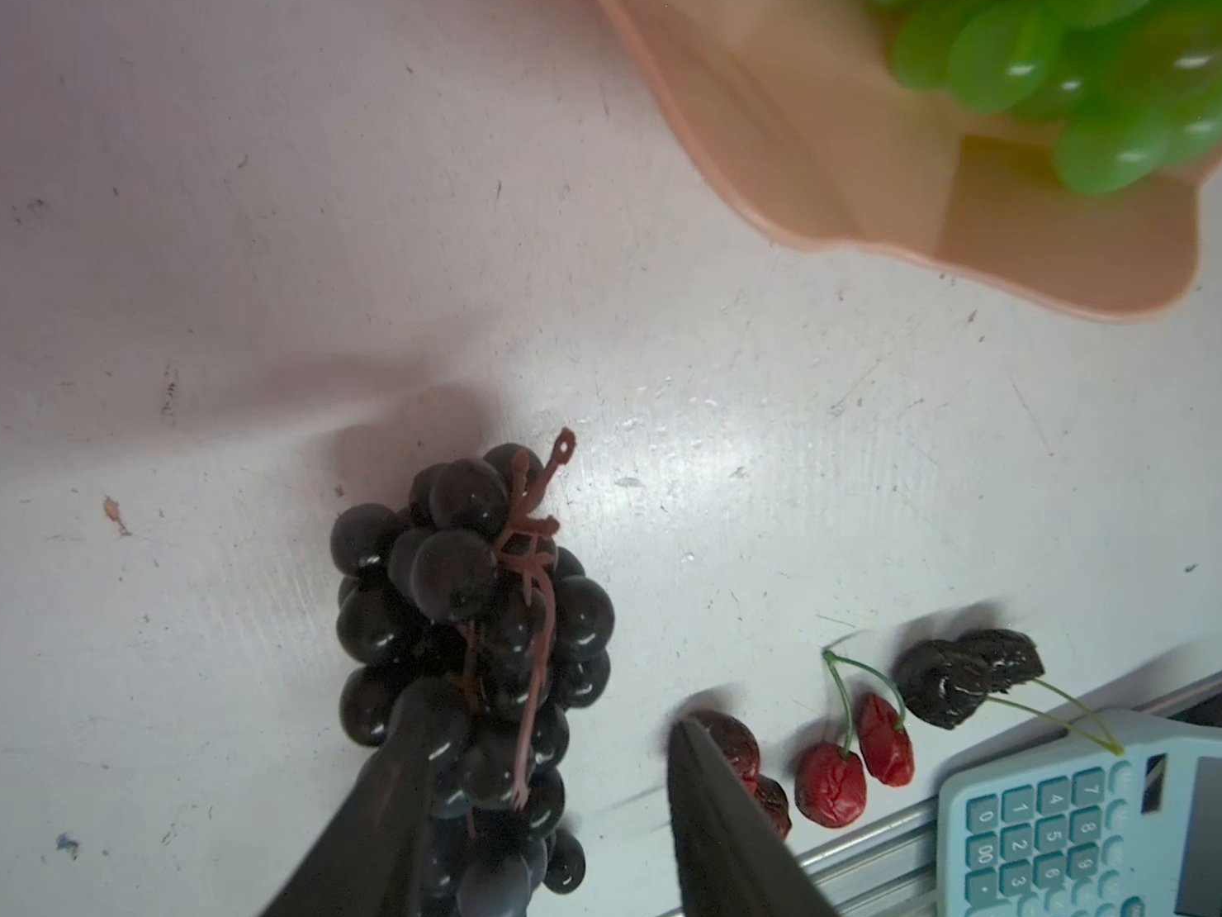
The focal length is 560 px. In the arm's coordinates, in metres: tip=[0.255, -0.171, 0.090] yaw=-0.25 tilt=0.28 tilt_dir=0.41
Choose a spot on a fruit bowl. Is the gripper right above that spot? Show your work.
Fruit bowl: at (947, 207)
Where the gripper would land: (520, 686)
Offset right in the picture ≈ 0.101 m
Offset up in the picture ≈ 0.087 m
Picture right, in the arm's axes = (cos(yaw), sin(yaw)) = (cos(-0.25), sin(-0.25)) = (0.969, -0.247)
Picture up, in the arm's axes = (-sin(yaw), cos(yaw)) = (0.247, 0.969)
Move = offset right × picture right + offset up × picture up = 0.101 × (0.969, -0.247) + 0.087 × (0.247, 0.969) = (0.119, 0.059) m
Goal = tip + move = (0.255, -0.171) + (0.119, 0.059) = (0.374, -0.112) m
Distance to move = √(0.119² + 0.059²) = 0.133 m
Lined up (within 0.02 m)? 0.133 ≥ 0.02, so no
